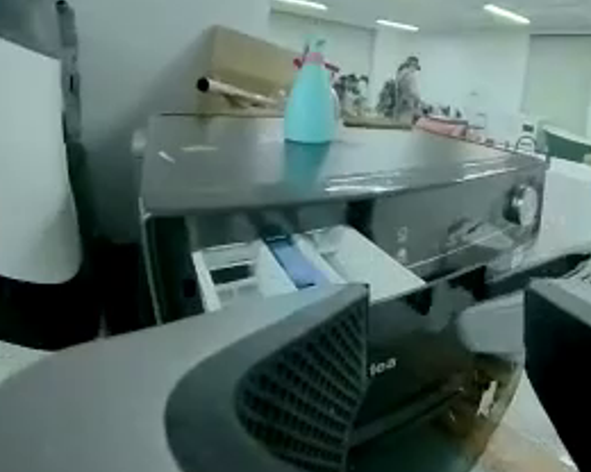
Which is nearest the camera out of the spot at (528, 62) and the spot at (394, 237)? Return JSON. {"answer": "spot at (394, 237)"}
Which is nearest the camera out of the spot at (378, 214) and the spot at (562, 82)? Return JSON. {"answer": "spot at (378, 214)"}
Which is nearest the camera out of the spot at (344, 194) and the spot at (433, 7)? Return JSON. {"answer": "spot at (344, 194)"}
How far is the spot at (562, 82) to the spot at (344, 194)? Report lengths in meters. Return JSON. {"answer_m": 5.45}
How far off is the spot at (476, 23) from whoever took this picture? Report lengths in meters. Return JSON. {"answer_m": 3.86}
